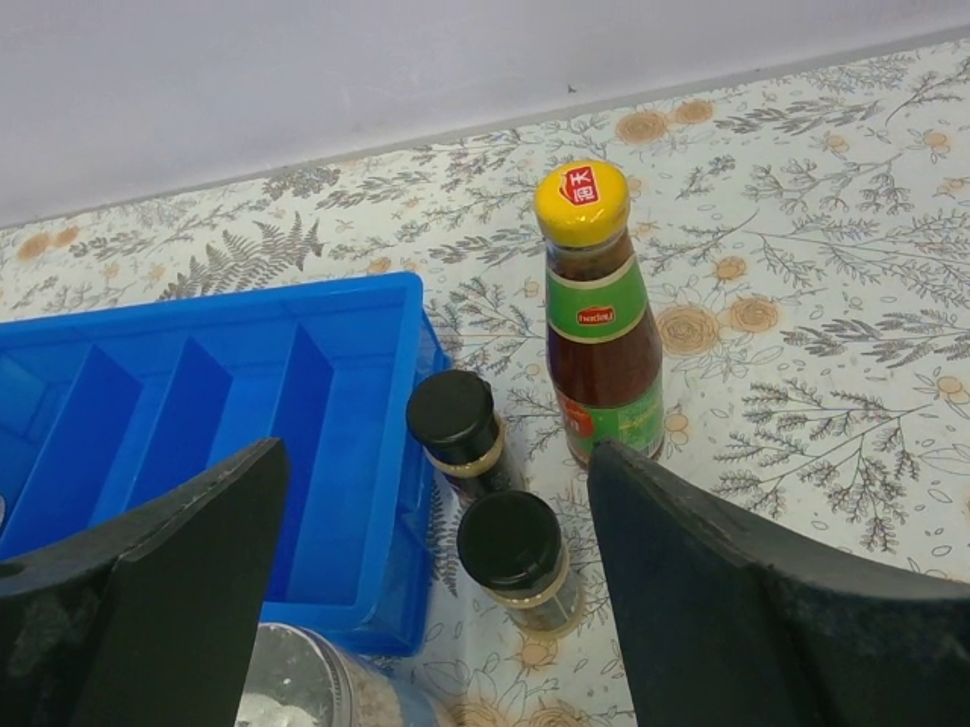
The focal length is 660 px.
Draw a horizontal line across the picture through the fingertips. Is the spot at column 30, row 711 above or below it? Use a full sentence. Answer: In the picture, the spot at column 30, row 711 is below the fingertips.
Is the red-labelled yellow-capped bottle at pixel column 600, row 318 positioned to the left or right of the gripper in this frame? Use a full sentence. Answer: To bring the tool in line with the red-labelled yellow-capped bottle at pixel column 600, row 318, nudge it right.
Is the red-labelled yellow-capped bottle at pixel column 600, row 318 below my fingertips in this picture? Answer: No.
